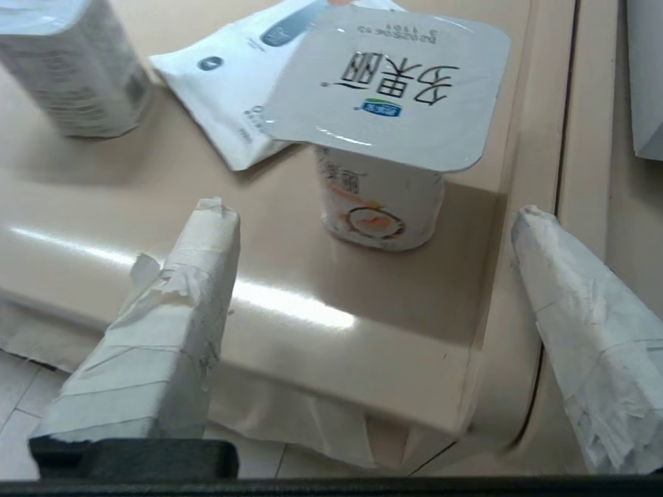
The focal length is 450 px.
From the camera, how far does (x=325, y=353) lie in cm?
15.2

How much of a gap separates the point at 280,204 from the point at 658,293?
5.59 inches

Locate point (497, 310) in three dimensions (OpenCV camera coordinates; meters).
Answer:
(0.047, 0.018, 0.127)

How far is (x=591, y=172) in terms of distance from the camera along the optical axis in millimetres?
149

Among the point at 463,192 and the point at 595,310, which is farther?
the point at 463,192

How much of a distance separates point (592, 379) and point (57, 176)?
22.1 centimetres

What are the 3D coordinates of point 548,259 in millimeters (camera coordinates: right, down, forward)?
(48, 3, 98)

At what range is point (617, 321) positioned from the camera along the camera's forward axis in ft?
0.265

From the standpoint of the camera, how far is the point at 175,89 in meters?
0.221

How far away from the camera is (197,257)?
95 millimetres

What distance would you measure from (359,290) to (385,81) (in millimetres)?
72

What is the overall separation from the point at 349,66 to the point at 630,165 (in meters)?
0.124

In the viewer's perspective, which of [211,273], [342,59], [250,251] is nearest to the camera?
[211,273]

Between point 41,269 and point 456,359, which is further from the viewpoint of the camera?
point 41,269

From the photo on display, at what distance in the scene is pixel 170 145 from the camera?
20.9 cm

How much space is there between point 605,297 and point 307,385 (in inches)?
3.70

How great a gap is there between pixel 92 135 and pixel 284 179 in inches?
3.83

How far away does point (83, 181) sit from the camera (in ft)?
0.666

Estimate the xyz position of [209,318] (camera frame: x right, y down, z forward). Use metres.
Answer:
(-0.024, 0.014, 0.088)

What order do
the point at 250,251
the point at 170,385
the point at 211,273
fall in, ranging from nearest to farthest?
1. the point at 170,385
2. the point at 211,273
3. the point at 250,251

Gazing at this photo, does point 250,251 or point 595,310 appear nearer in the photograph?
point 595,310

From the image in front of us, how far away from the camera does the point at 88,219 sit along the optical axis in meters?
0.192

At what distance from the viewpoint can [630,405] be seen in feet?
0.230
